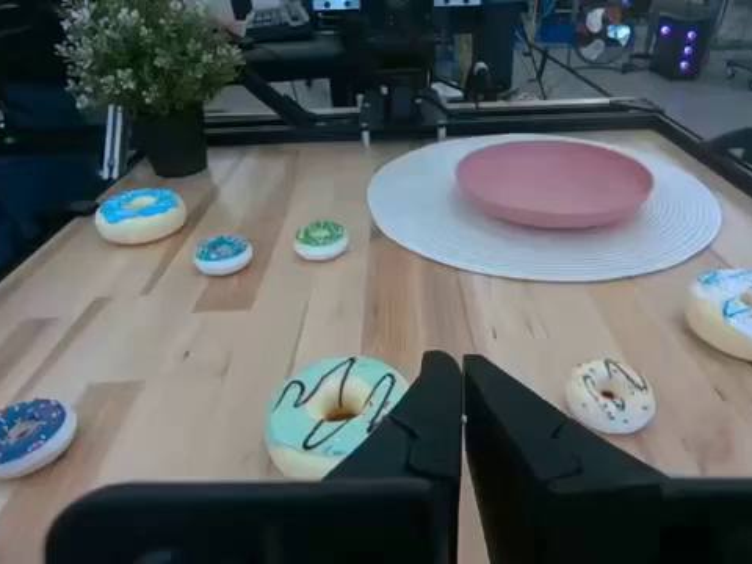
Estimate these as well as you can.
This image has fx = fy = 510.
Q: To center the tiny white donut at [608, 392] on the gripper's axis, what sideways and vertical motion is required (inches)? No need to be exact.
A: Right by 4 inches, down by 4 inches.
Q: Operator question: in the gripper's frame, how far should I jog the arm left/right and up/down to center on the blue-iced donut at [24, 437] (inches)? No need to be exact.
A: Left by 9 inches, down by 5 inches.
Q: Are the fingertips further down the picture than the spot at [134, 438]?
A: No.
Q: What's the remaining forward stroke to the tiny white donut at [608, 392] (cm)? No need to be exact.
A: 15 centimetres.
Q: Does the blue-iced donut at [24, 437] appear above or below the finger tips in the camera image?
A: Below.
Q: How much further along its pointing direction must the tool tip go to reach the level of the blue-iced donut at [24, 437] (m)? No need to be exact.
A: 0.13 metres.
